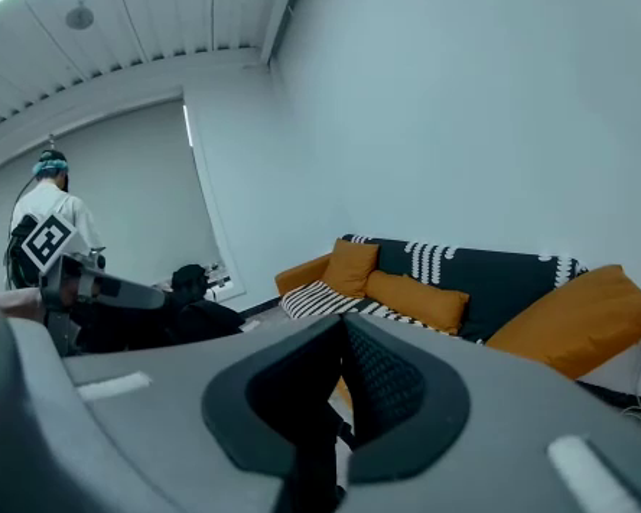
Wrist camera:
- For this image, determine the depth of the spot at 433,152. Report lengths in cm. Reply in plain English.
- The spot at 433,152 appears at a camera distance of 78.3 cm.
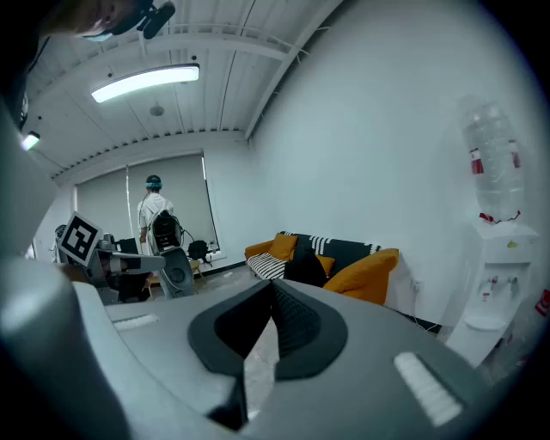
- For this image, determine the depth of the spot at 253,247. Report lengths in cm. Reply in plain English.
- The spot at 253,247 appears at a camera distance of 196.9 cm.
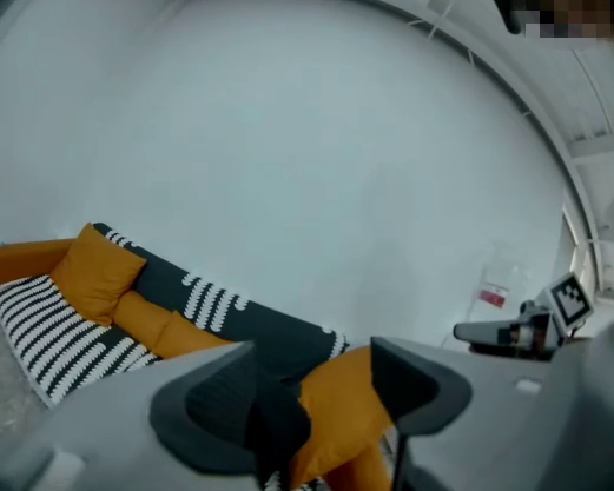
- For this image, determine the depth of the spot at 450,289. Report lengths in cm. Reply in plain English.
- The spot at 450,289 appears at a camera distance of 77.4 cm.
